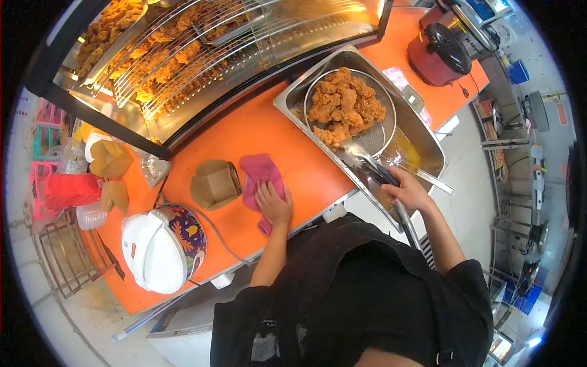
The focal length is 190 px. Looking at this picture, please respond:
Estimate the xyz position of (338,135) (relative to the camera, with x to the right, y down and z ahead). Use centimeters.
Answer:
(12.5, -14.8, 50.4)

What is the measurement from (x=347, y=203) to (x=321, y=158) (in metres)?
0.884

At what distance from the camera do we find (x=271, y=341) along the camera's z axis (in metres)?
0.183

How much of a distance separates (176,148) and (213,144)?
163mm

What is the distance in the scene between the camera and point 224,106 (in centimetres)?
45.3

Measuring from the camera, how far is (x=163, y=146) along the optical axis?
443 mm

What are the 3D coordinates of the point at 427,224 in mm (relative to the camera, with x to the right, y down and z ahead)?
(297, 79, 333)

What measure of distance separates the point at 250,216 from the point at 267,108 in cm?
36.8

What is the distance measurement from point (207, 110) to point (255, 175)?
251 millimetres

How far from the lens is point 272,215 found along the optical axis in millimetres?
562

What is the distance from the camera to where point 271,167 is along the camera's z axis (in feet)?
1.924

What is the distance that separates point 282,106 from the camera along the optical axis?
1.480 feet

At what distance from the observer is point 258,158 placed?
0.572 m

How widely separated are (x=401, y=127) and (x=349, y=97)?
0.245 meters

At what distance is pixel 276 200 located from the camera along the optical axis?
1.830 feet

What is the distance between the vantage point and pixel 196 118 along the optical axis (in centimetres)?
43.9

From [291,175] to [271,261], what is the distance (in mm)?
305

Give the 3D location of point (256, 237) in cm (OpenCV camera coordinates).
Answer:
(-12.7, 16.8, 61.7)
